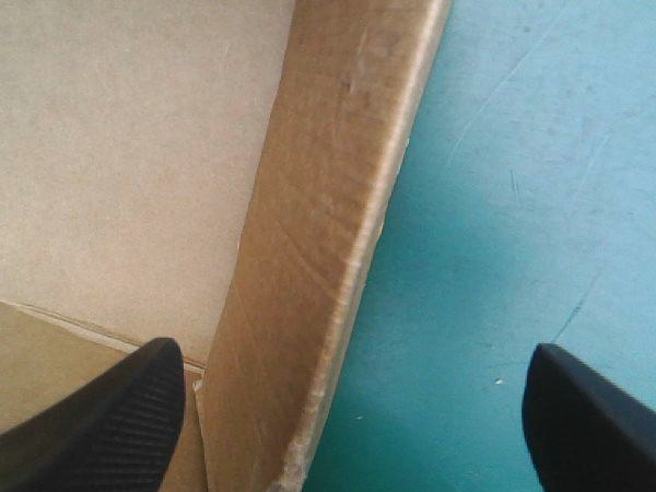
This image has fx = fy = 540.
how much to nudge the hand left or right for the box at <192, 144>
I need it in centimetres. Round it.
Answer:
Left by 6 cm.
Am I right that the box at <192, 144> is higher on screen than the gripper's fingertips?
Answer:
Yes.
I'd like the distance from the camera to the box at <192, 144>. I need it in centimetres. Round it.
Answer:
22 cm.
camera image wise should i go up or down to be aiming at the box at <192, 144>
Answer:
Up.
